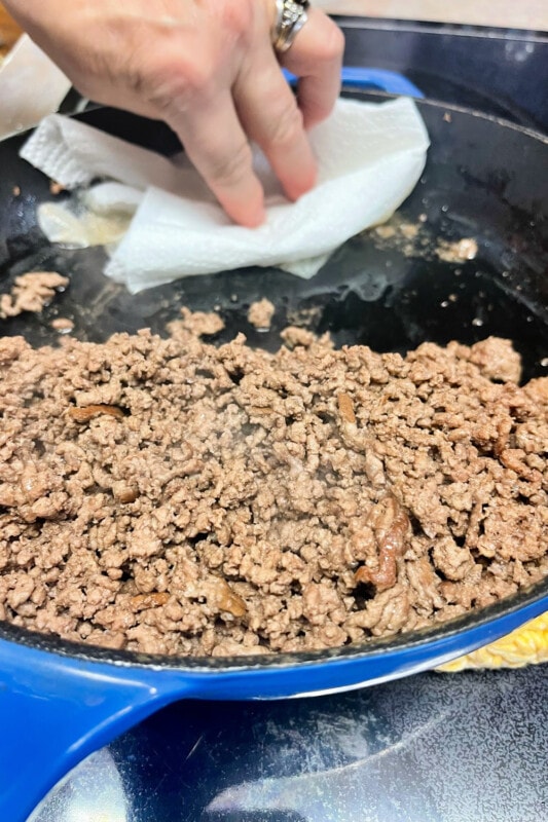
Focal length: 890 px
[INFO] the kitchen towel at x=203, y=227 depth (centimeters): 45.6
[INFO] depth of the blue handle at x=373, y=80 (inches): 19.9
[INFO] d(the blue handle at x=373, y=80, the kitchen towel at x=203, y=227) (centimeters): 14.1
